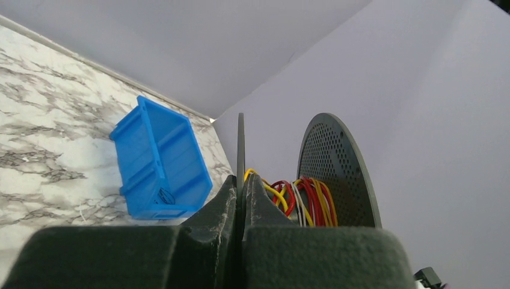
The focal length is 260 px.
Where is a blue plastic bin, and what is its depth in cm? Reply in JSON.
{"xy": [171, 180], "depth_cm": 63.5}
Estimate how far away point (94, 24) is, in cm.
60.1
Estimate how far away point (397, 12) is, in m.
0.850
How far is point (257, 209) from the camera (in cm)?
9.2
